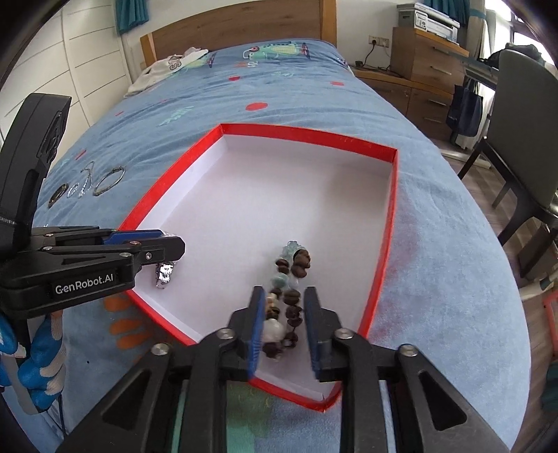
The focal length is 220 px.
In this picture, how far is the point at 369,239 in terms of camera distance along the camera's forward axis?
0.16 meters

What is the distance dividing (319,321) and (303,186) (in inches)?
5.53

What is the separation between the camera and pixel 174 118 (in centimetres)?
37.5

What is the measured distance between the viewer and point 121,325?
0.13 metres

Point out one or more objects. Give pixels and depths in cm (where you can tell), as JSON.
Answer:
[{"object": "watch", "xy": [164, 274], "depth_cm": 15.3}, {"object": "white garment", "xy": [167, 66]}]

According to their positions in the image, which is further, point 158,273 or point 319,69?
point 319,69

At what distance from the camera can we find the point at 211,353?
6.4 cm

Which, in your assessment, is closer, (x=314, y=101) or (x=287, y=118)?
(x=287, y=118)

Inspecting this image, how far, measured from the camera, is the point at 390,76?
0.98 metres

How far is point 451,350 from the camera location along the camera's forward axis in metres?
0.10

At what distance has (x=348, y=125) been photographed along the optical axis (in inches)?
10.88

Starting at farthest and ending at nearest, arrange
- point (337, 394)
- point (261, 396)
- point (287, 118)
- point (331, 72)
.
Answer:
1. point (331, 72)
2. point (287, 118)
3. point (261, 396)
4. point (337, 394)

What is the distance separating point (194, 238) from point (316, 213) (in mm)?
108

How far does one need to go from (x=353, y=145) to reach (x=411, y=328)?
161mm

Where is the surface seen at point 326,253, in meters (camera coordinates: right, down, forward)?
(0.031, 0.011, 0.155)

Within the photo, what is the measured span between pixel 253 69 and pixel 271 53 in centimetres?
38.6

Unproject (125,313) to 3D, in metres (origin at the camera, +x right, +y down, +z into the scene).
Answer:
(-0.134, 0.064, 0.137)

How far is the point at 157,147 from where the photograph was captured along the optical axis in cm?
28.9
